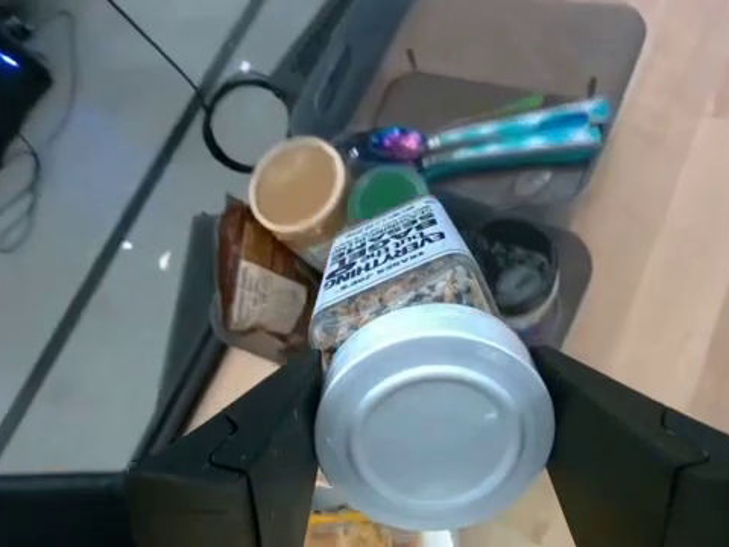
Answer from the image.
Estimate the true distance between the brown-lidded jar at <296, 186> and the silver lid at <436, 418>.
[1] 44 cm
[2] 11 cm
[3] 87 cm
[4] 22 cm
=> 4
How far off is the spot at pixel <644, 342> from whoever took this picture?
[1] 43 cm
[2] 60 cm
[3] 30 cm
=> 3
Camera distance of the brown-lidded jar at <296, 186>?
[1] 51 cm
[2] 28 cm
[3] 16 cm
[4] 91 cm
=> 2
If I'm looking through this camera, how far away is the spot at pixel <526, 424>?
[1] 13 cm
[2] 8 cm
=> 2
